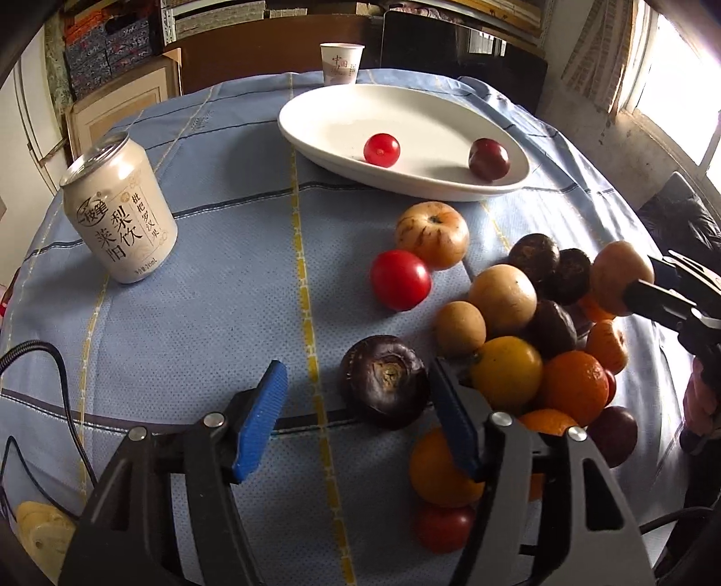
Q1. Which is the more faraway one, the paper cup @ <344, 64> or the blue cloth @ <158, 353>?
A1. paper cup

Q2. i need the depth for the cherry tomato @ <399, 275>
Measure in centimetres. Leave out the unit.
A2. 13.4

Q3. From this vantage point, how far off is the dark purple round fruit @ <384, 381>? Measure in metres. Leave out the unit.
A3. 0.110

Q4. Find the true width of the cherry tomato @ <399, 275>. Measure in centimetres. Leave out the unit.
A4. 2.9

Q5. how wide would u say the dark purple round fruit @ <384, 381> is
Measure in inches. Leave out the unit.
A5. 1.4

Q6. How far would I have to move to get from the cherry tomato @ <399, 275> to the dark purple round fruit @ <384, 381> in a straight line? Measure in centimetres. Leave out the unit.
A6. 5.2

